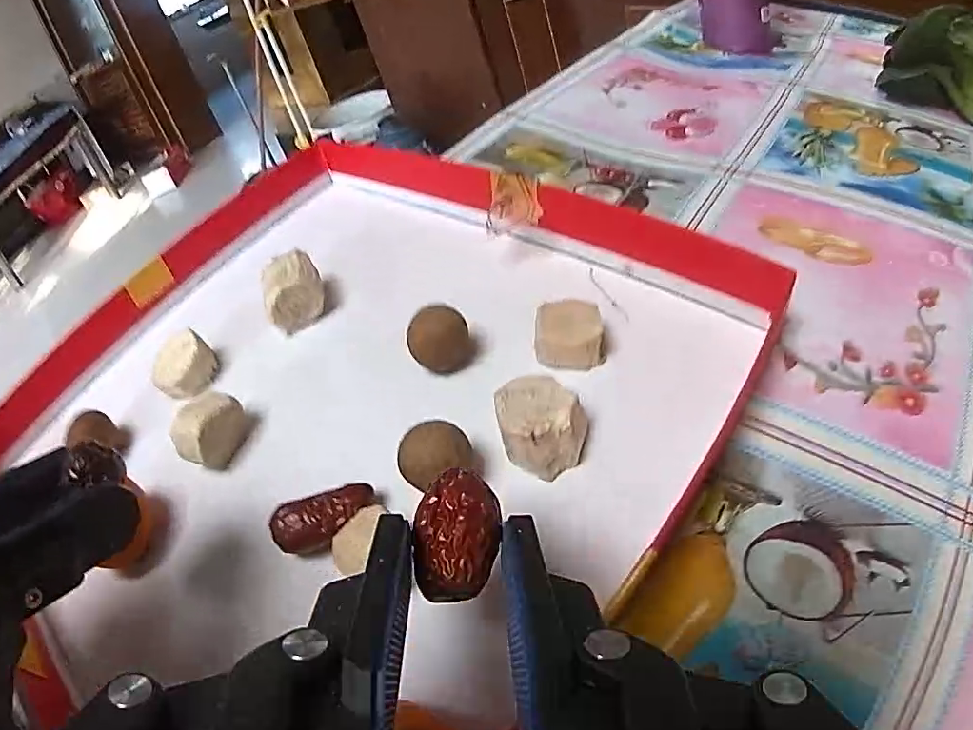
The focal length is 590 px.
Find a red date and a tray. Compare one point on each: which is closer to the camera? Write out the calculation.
Red date: pixel (456, 534), depth ≈ 11.7 cm
Tray: pixel (240, 585), depth ≈ 16.5 cm
Depths: 11.7 < 16.5
Closer: red date
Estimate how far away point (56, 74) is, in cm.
339.9
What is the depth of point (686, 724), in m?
0.060
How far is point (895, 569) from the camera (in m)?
0.121
